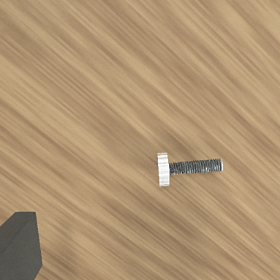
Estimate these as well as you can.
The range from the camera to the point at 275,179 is 6.1 inches.
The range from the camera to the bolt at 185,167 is 5.7 inches.
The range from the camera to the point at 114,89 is 5.8 inches.
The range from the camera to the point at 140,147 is 6.0 inches.
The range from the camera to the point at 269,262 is 6.4 inches.
